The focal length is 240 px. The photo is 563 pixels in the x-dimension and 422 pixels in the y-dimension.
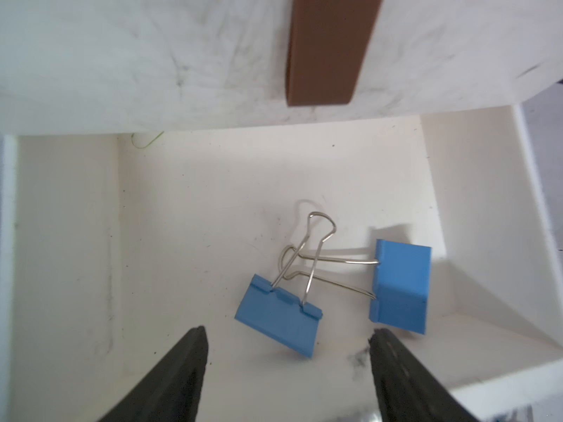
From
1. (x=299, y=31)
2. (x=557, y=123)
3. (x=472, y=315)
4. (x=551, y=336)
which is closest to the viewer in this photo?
(x=299, y=31)

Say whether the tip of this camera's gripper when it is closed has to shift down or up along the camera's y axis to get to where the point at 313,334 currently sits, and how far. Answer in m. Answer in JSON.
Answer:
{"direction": "down", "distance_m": 0.024}

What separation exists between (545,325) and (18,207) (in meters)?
0.243

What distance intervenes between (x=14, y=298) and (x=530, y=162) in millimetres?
235

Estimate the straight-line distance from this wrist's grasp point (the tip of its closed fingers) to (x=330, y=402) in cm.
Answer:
4.1

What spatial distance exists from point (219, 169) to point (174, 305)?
0.090 m

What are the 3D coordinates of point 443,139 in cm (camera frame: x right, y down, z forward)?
(11.8, -4.9, 16.6)

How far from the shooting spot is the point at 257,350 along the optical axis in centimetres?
15.8

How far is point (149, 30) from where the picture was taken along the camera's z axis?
0.191ft

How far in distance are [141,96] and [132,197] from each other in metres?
0.103

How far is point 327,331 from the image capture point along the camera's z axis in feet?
0.525

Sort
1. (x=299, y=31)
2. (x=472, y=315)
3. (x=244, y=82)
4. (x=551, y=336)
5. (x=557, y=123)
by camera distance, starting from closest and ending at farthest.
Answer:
(x=299, y=31) < (x=244, y=82) < (x=551, y=336) < (x=472, y=315) < (x=557, y=123)

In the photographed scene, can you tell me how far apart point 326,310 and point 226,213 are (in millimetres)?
93

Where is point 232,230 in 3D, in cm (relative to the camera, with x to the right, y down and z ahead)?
(-3.3, 1.2, 16.6)

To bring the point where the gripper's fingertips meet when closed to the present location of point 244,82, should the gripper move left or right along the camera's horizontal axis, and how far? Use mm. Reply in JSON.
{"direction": "left", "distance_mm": 17}

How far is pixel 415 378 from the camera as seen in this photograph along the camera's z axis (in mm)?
67

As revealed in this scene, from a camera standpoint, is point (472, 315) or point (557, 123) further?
point (557, 123)

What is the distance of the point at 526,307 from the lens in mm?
122

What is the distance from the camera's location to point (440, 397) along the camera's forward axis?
0.199 feet

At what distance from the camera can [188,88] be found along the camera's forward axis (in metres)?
0.078

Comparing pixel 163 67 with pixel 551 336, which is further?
pixel 551 336

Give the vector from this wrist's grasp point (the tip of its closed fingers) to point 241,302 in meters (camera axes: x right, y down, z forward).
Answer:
(-0.031, 0.008, 0.065)

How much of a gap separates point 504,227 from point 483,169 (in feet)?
0.112

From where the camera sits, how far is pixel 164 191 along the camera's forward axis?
6.56 inches

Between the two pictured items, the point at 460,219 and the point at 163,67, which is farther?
the point at 460,219

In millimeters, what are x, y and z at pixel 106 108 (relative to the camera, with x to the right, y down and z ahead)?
(-60, -33, 84)

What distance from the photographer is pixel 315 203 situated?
0.172 meters
